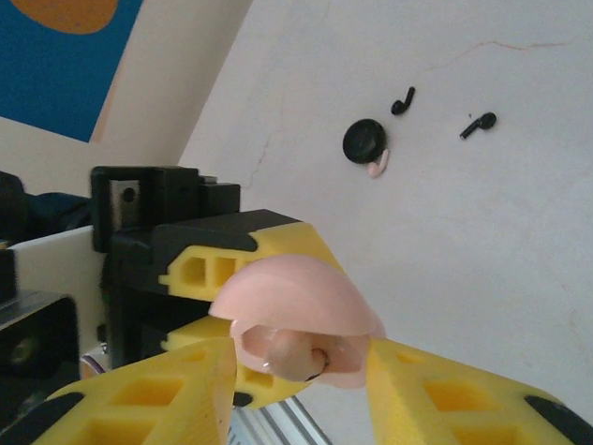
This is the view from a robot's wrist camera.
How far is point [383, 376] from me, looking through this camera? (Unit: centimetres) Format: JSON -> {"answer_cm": 7.7}
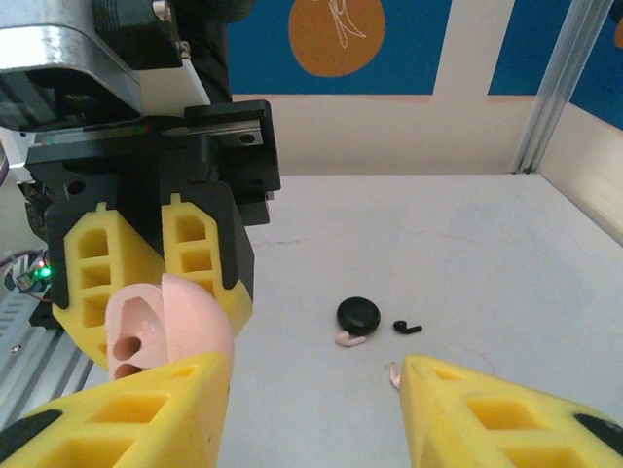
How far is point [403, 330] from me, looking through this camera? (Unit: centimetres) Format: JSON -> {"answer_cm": 42.6}
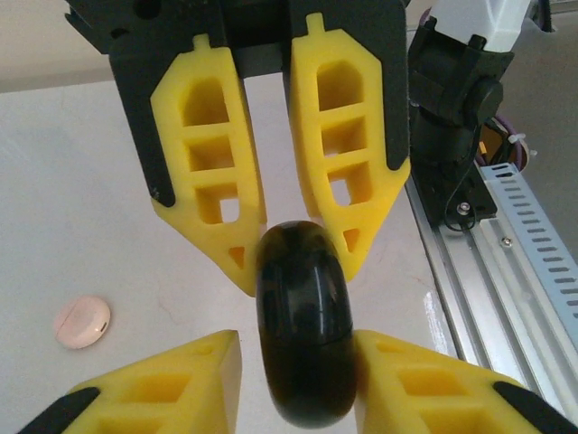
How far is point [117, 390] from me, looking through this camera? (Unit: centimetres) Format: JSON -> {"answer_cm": 6.2}
